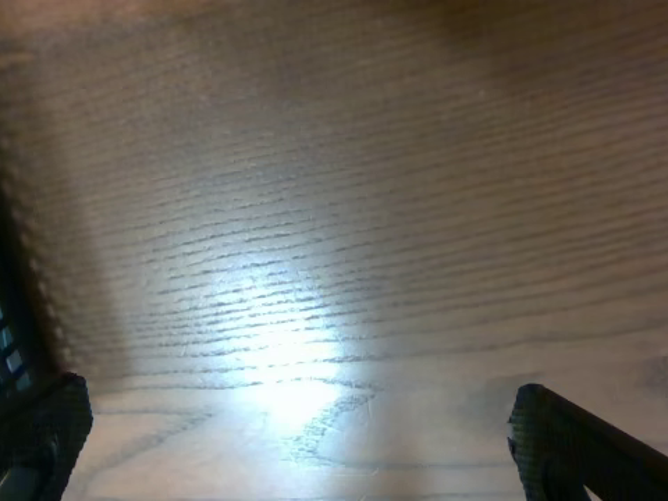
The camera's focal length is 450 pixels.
### Which of point (113,450) and point (478,201) is at the greater distance from the camera?
Point (113,450) is the more distant one.

### Report the point-to-point distance between point (479,326) and point (607,125). I need it in mm.
97 millimeters or so.

### How far is it from point (113,450) over to point (29,82)? I need it in mm.
It's about 192 millimeters.

### Tell me the distance between the camera and point (479,326). I need it in mm.
It's about 213 millimeters away.

### Tell me the distance from the viewpoint to point (466,259). I need it in mm.
It's about 201 millimeters away.

### quick q: point (29,82) under 400 millimeters from the cam?
Yes

